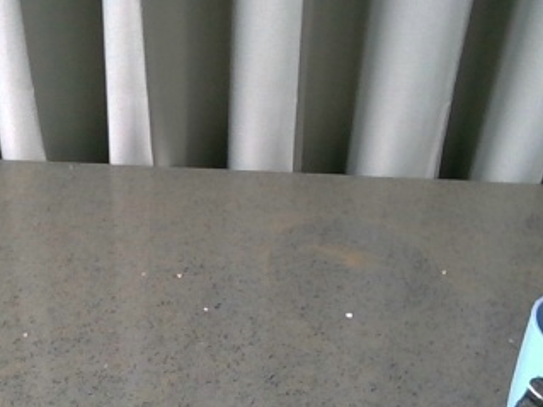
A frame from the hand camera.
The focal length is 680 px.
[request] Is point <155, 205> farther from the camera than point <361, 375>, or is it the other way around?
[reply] point <155, 205>
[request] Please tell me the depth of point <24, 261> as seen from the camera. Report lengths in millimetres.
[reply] 552
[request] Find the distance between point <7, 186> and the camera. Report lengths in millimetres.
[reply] 672
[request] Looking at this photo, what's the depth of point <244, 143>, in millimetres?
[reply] 736
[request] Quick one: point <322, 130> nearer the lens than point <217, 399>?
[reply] no
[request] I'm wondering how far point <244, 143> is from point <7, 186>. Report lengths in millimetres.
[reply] 252
